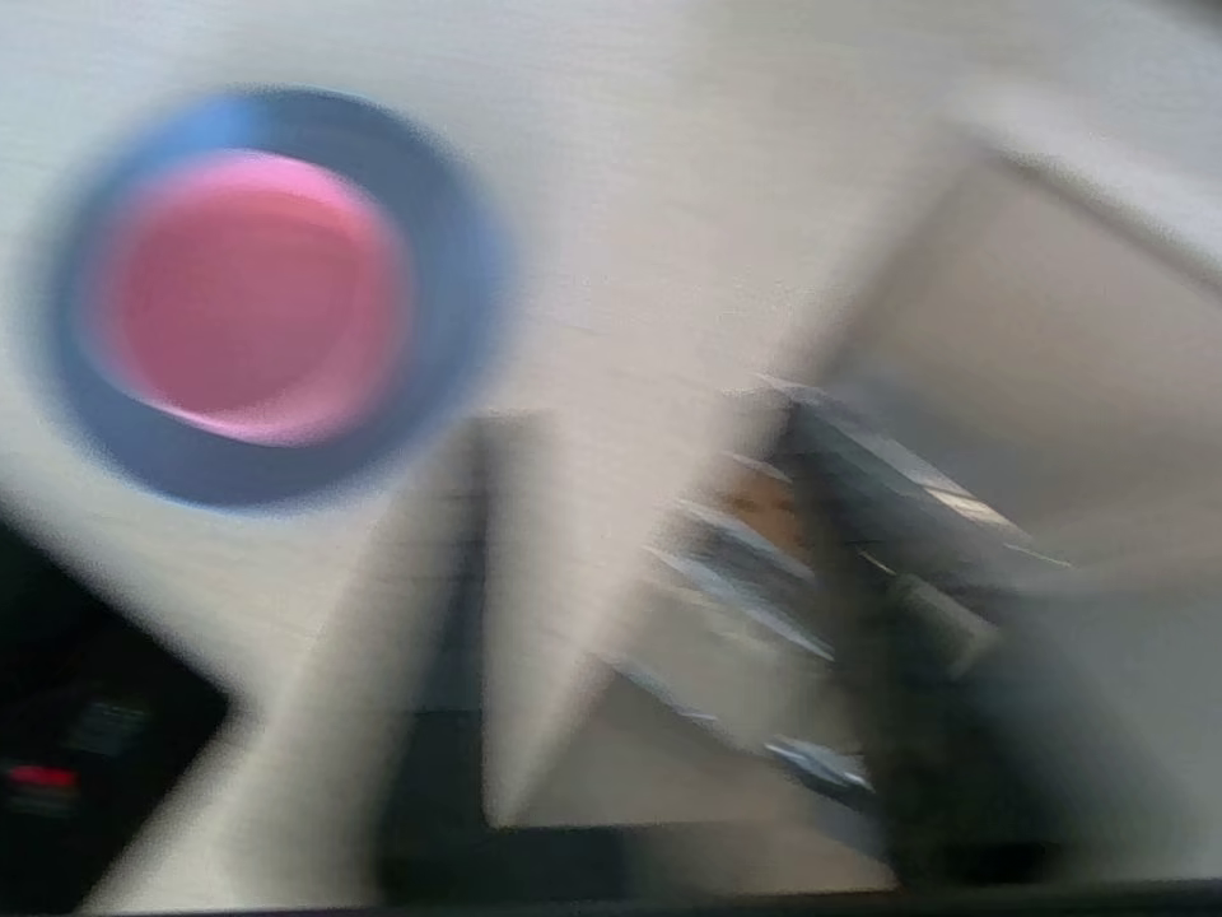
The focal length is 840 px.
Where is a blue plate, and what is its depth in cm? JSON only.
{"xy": [136, 434], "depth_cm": 35.9}
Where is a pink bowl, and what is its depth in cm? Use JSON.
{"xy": [252, 294], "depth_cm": 37.5}
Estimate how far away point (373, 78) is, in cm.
41.6
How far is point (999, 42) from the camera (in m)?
0.436
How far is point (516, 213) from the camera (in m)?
0.396
